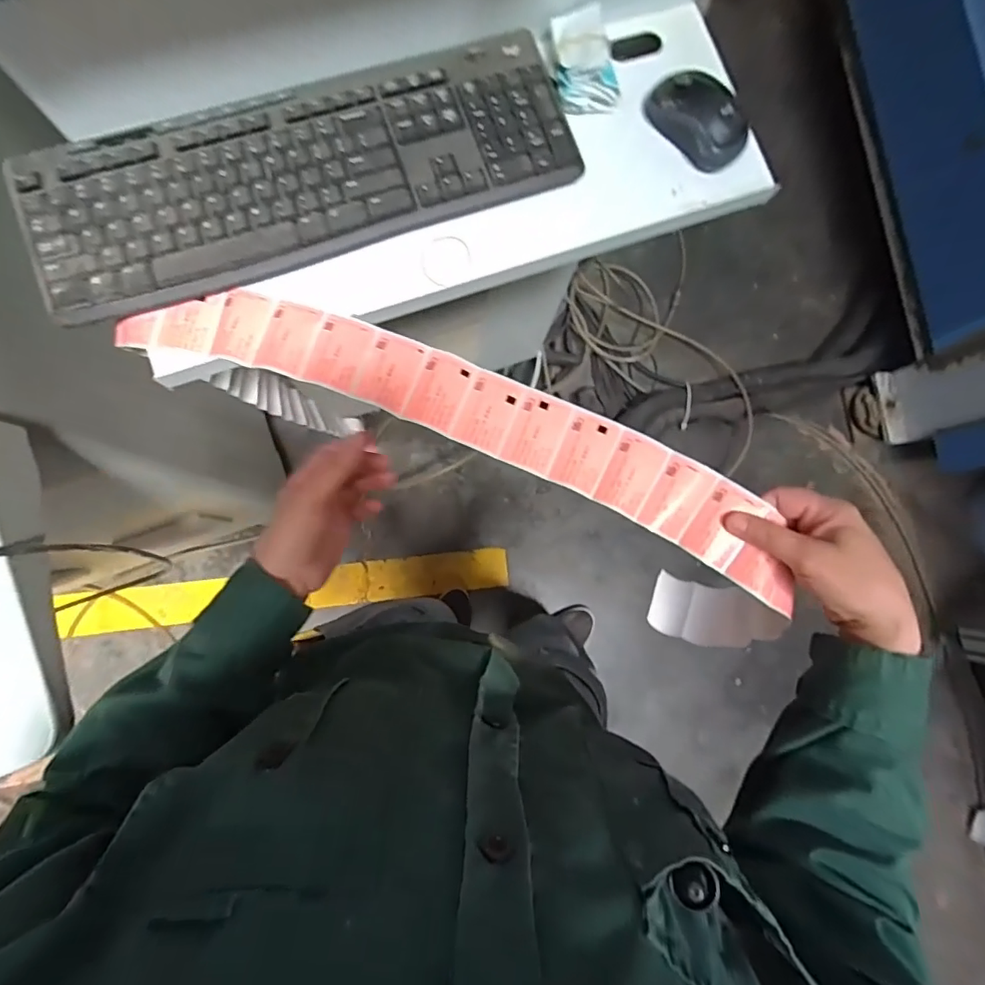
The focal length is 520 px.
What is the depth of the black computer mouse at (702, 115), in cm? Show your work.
Endpoints: (661, 80), (738, 156)
Physical span ≈ 9.4 cm
Apparent span = sqrt((738 - 661)^2 + (156 - 80)^2) = 108 px
Distance from the camera = focal length * physical span / apparent span = 520 * 9.4 / 108 = 45.3 cm
